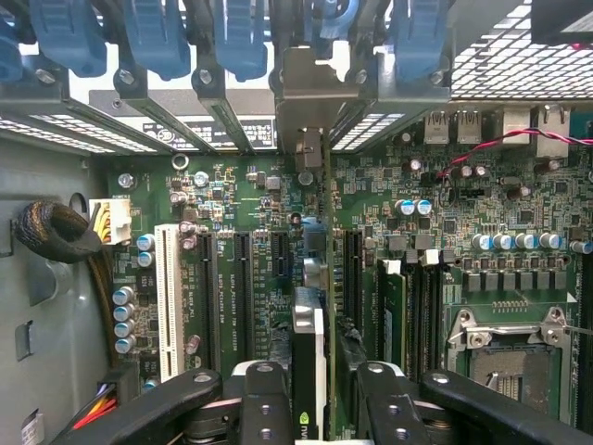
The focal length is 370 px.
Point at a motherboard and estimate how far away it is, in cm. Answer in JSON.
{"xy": [458, 271], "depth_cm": 21.3}
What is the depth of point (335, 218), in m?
0.208
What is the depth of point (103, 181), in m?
0.201
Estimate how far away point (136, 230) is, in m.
0.203
